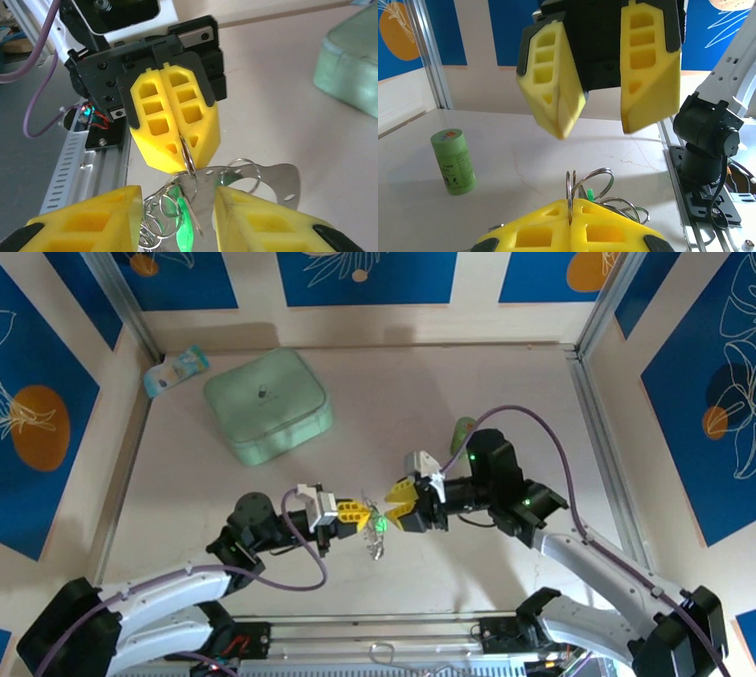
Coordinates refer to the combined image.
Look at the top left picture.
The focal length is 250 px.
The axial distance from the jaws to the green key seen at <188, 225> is 16 millimeters.
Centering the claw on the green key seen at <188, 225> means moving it 5 millimeters to the right and 37 millimeters down.
